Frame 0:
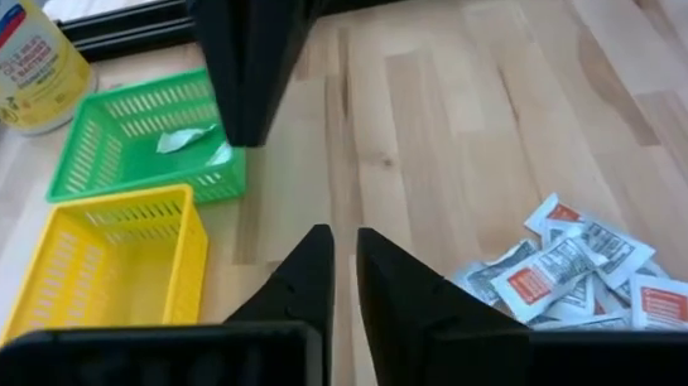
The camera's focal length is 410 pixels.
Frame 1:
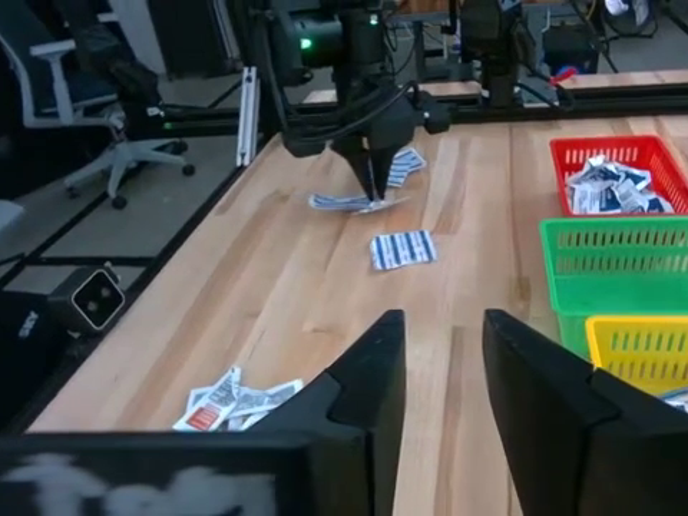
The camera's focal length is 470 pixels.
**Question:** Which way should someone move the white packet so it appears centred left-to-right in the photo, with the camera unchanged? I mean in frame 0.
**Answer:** left

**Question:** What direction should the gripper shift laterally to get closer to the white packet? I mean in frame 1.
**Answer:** left

